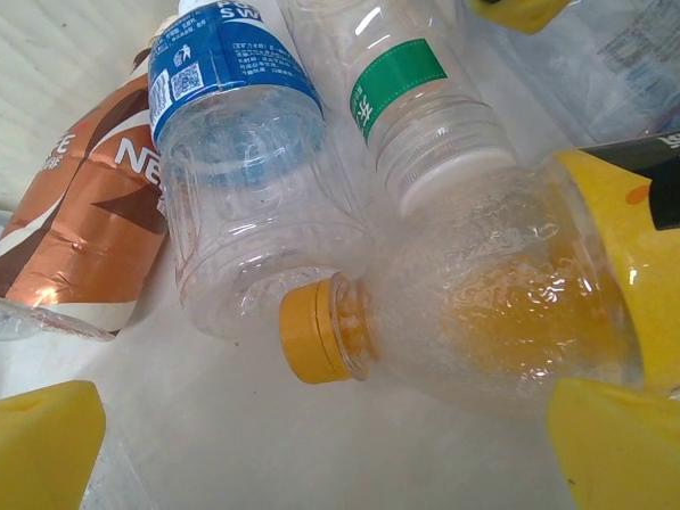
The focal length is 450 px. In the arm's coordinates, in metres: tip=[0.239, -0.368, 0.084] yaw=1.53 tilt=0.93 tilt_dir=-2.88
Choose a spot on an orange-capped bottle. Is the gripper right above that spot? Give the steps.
Orange-capped bottle: at (486, 305)
Where the gripper would land: (397, 414)
Offset right in the picture ≈ 0.034 m
Offset up in the picture ≈ 0.018 m
Picture right, in the arm's axes = (cos(yaw), sin(yaw)) = (cos(1.53), sin(1.53)) = (0.041, 0.999)
Picture up, in the arm's axes = (-sin(yaw), cos(yaw)) = (-0.999, 0.041)
Move = offset right · picture right + offset up · picture up = 0.034 · (0.041, 0.999) + 0.018 · (-0.999, 0.041) = (-0.017, 0.035) m
New position = tip + move = (0.239, -0.368) + (-0.017, 0.035) = (0.222, -0.333) m
Length of the move = √((-0.017)² + 0.035²) = 0.039 m
Lined up (within 0.02 m)? 0.039 ≥ 0.02, so no
